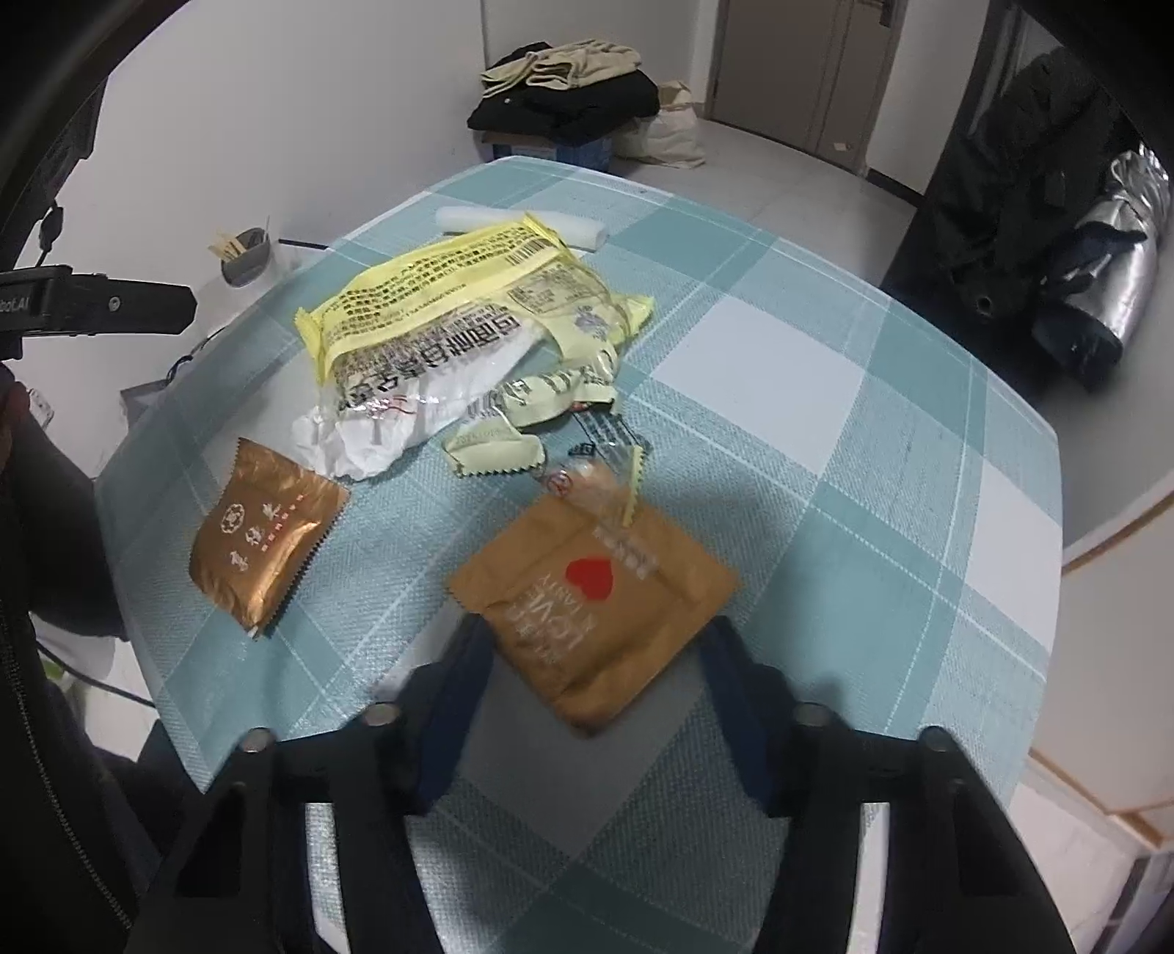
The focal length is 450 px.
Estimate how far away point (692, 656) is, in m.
0.12
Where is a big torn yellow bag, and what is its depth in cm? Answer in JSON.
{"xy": [469, 309], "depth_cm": 15.4}
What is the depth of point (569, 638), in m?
0.12
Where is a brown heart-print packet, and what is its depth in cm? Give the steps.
Position in the image: (593, 595)
Edge pixels: (513, 665), (667, 518)
Size in pixels = √((667 − 513)² + (665 − 518)²) = 213 px
Real size ≈ 6.1 cm
Depth = focal length × real size ÷ size in pixels = 450 × 6.1 ÷ 213 = 12.9 cm
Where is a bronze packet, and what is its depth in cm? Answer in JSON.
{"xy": [257, 536], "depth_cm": 12.5}
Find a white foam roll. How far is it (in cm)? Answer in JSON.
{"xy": [569, 229], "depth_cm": 19.2}
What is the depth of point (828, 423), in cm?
15.4
